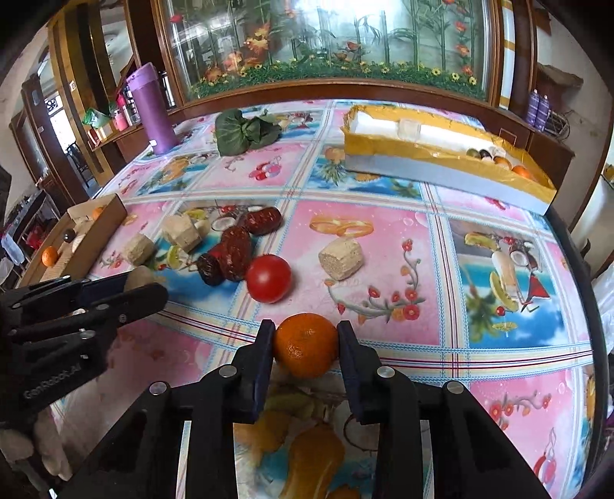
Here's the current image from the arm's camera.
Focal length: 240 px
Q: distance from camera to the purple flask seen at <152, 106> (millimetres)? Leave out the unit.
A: 331
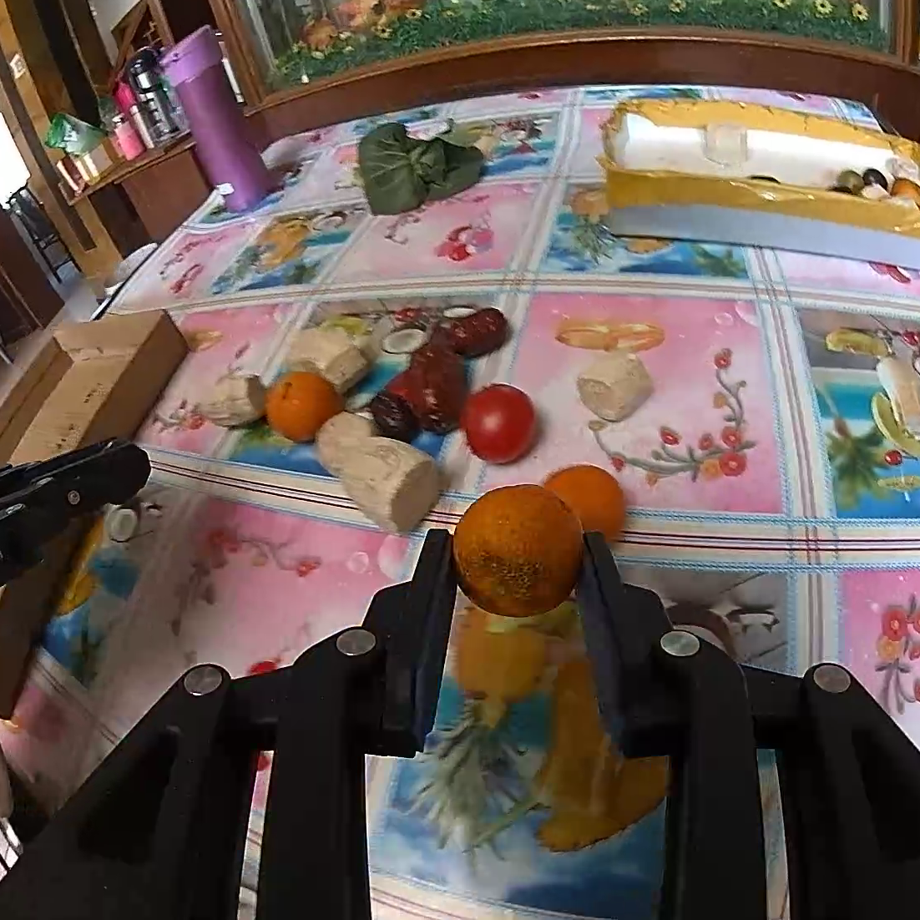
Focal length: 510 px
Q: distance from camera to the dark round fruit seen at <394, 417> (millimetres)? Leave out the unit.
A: 220
